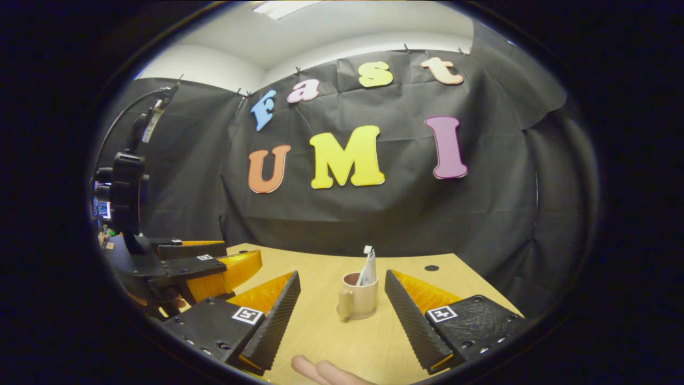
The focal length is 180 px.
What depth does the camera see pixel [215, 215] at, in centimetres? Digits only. 99.0
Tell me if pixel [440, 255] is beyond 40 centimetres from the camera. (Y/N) Y
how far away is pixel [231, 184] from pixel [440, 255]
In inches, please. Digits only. 51.3
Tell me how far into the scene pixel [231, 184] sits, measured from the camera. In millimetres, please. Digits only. 992
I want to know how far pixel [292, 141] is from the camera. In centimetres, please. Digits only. 88.5
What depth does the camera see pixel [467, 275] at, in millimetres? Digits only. 396
